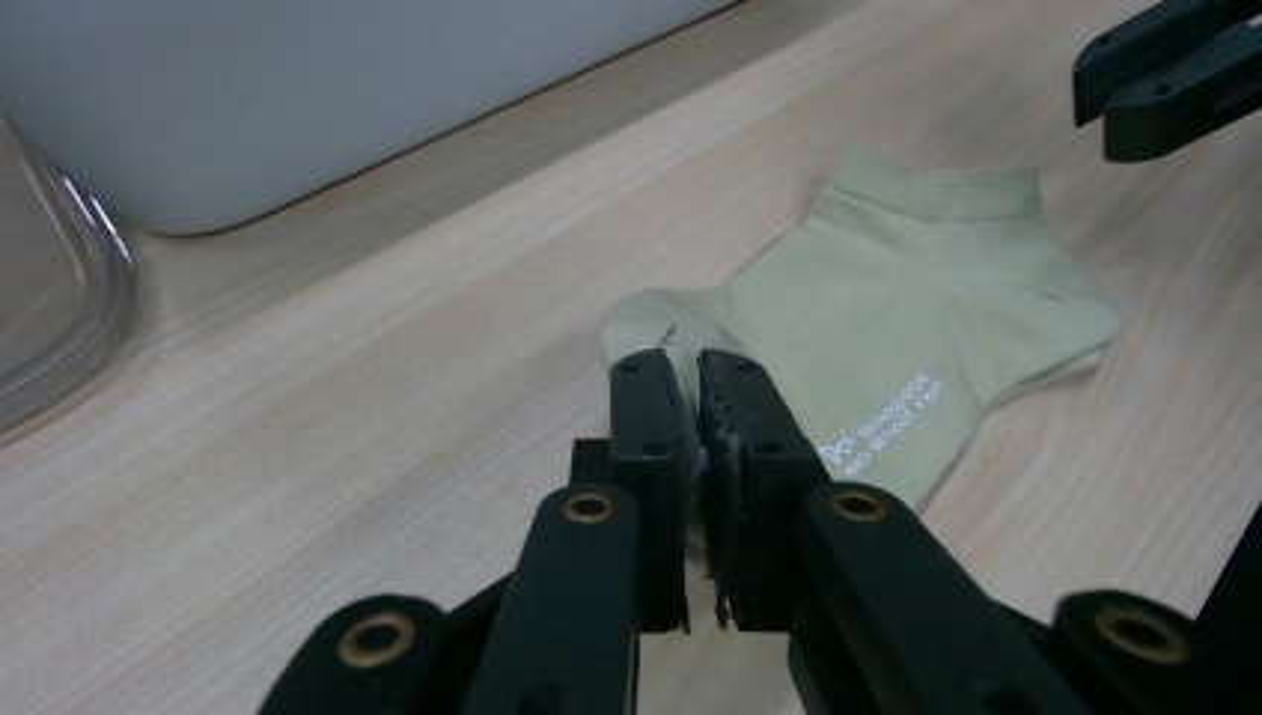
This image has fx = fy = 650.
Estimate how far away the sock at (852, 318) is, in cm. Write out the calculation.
Actual span: about 8.7 cm
Opposite edges: (796, 230), (948, 465)
Apparent span = sqrt((948 - 796)^2 + (465 - 230)^2) = 280 px
Depth = focal length * actual span / apparent span = 650 * 8.7 / 280 = 20.2 cm
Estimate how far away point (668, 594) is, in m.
0.081
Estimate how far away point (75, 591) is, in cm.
13.7
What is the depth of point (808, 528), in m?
0.071
